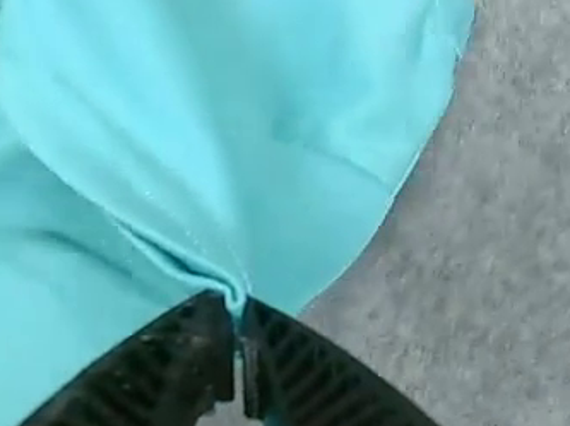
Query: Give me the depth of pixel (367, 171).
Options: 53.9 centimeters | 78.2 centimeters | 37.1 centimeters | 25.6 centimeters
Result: 25.6 centimeters
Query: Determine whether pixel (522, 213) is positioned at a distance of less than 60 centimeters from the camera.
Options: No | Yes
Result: Yes
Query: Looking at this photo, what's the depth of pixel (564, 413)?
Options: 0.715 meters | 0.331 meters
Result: 0.331 meters
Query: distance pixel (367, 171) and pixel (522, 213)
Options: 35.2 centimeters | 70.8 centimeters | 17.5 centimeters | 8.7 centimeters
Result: 8.7 centimeters
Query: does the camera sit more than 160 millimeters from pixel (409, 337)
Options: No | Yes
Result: Yes
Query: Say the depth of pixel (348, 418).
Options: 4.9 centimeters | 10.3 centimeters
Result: 10.3 centimeters
